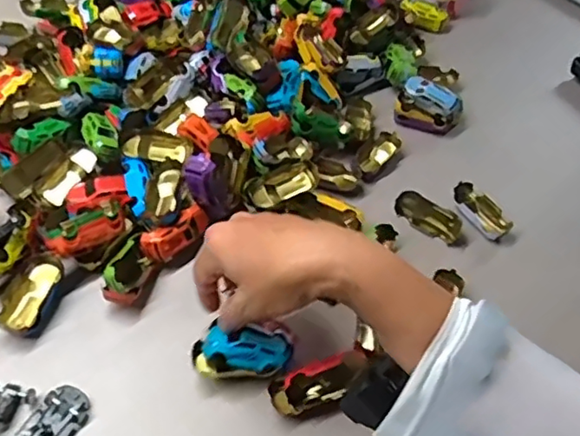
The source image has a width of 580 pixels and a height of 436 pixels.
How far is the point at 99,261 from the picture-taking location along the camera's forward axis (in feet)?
1.600

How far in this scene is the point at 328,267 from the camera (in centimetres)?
34.7

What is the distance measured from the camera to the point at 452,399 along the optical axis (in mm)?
345

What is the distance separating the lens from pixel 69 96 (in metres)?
0.560

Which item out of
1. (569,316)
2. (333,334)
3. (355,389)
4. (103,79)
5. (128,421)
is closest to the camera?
(355,389)

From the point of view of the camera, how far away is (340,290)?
1.138 feet

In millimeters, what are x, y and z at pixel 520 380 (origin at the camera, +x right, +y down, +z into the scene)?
(135, 95, 342)

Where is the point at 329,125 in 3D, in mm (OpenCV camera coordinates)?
(39, -91, 575)

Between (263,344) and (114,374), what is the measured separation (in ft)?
0.368

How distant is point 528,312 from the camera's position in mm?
526

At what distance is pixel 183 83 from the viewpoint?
1.971ft

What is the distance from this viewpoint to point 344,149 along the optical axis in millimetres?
622

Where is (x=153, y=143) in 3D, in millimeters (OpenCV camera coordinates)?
(-129, -70, 551)

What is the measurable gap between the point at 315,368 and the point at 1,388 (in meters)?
0.221

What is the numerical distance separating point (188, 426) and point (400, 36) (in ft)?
1.862

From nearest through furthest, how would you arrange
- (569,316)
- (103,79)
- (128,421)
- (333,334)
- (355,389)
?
(355,389) < (128,421) < (333,334) < (569,316) < (103,79)

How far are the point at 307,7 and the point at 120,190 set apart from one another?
0.328 m

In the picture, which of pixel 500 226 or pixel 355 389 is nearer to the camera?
pixel 355 389

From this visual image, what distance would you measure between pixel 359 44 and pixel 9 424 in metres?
0.532

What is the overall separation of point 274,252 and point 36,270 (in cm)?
22.2

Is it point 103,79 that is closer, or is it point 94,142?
point 94,142

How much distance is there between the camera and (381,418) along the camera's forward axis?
0.363 m

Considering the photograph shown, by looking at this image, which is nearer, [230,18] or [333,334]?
[333,334]
